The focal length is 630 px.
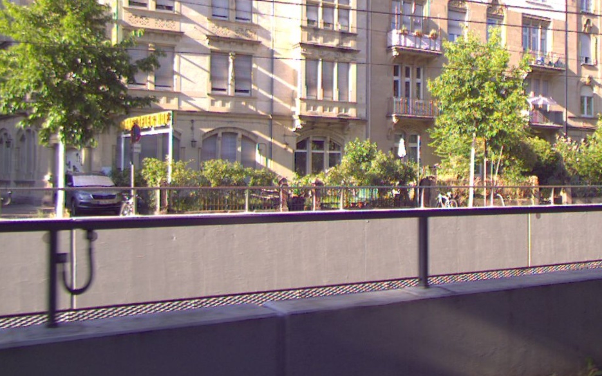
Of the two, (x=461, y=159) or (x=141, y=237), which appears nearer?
(x=141, y=237)

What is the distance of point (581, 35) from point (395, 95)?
17098 mm

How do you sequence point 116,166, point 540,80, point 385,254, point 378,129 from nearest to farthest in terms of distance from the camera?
1. point 385,254
2. point 116,166
3. point 378,129
4. point 540,80

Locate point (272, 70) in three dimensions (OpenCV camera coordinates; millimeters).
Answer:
(-1418, -5756, 32236)

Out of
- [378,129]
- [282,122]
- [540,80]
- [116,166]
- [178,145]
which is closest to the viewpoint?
[116,166]

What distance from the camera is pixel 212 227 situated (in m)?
11.3

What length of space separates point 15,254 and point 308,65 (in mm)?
24090

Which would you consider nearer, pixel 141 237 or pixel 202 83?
pixel 141 237

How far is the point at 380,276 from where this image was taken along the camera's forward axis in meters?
12.9

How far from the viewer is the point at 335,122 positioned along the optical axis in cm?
3397

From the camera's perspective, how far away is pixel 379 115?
35.4m

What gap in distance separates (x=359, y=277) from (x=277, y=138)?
2033 cm

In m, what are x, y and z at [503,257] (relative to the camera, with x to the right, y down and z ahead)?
(4.68, 1.55, 14.42)

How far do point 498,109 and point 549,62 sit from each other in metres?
18.3

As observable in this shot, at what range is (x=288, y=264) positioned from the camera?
12.0 metres

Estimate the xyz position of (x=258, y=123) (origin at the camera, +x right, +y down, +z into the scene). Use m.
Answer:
(-2.11, -3.16, 32.12)

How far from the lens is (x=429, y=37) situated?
35.6 meters

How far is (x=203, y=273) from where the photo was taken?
1119 centimetres

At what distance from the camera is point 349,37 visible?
109 ft

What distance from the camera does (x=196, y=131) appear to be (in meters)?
30.7

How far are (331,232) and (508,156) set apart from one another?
27.4 m

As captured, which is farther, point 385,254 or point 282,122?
point 282,122

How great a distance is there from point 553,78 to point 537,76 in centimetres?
159
